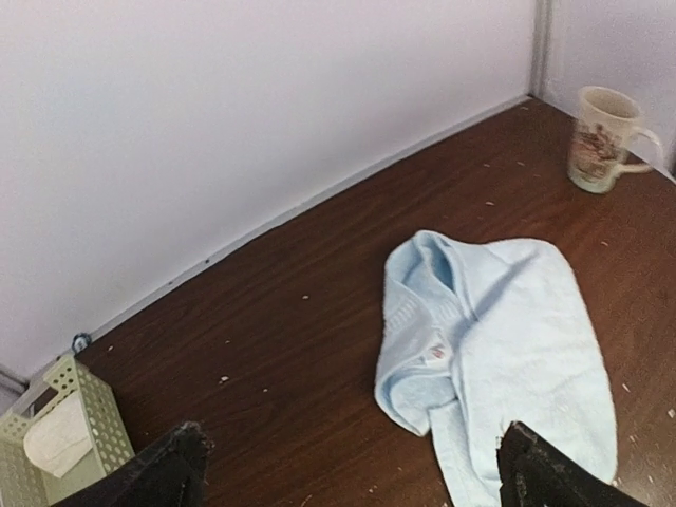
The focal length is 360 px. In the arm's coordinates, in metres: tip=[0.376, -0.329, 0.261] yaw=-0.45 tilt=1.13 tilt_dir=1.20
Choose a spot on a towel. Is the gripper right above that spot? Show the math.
Towel: at (489, 343)
Spot straight below the gripper: (397, 491)
Offset right in the picture ≈ 0.098 m
Offset up in the picture ≈ 0.125 m
Picture right, in the arm's axes = (cos(yaw), sin(yaw)) = (cos(-0.45), sin(-0.45)) = (0.900, -0.435)
Picture up, in the arm's axes = (-sin(yaw), cos(yaw)) = (0.435, 0.900)
Move = offset right × picture right + offset up × picture up = 0.098 × (0.900, -0.435) + 0.125 × (0.435, 0.900) = (0.143, 0.070) m
Goal = tip + move = (0.376, -0.329) + (0.143, 0.070) = (0.519, -0.259) m
Distance to move = √(0.143² + 0.070²) = 0.159 m
Lined up (within 0.02 m)? 0.159 ≥ 0.02, so no
